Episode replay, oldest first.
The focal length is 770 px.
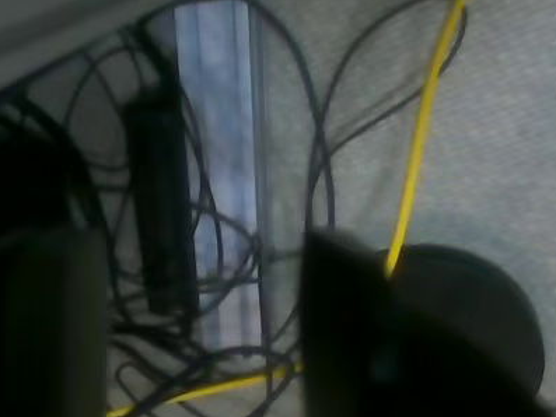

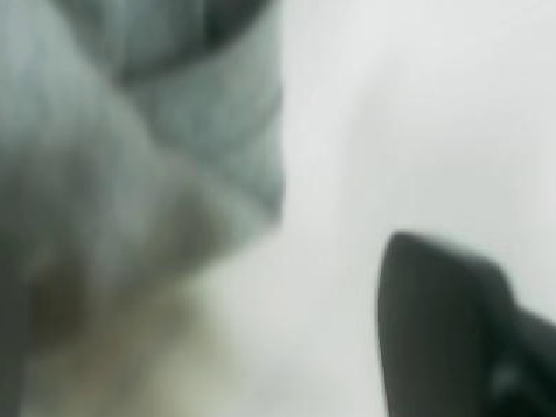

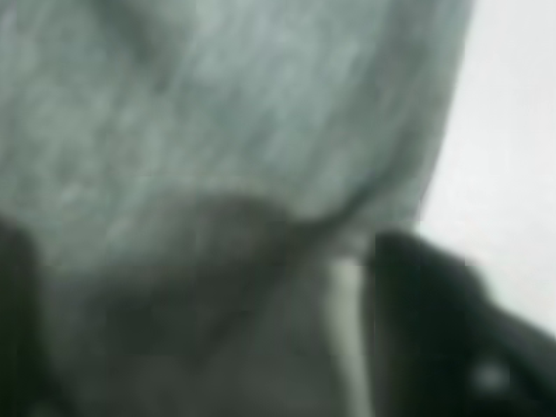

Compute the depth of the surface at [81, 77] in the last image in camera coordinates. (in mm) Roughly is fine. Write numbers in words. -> One hundred fourteen millimetres
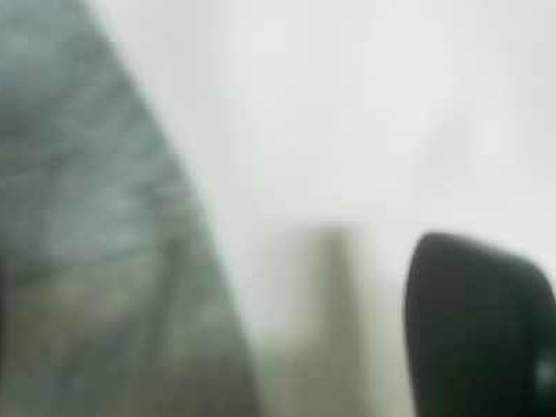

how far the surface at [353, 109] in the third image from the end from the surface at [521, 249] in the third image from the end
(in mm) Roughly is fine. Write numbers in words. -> Fifty-six millimetres
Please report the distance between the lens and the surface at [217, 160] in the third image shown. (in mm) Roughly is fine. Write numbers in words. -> One hundred twelve millimetres
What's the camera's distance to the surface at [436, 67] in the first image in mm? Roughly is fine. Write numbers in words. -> Five hundred thirteen millimetres
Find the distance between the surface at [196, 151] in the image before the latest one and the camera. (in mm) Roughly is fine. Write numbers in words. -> One hundred eleven millimetres
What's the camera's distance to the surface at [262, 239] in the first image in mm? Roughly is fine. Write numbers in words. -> Five hundred seventy millimetres
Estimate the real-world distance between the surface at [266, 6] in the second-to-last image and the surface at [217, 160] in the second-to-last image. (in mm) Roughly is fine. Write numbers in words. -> Twenty-four millimetres
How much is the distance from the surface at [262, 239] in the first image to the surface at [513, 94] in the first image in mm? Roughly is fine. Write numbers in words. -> One hundred ninety-one millimetres
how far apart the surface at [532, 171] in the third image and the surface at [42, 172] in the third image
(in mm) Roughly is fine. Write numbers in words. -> Eighty-six millimetres
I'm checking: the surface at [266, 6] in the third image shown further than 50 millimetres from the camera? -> Yep
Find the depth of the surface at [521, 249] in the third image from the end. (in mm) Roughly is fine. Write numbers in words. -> Two hundred five millimetres
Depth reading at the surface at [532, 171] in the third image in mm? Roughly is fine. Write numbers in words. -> One hundred forty-four millimetres
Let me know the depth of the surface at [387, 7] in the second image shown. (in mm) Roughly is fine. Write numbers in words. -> Two hundred seventeen millimetres
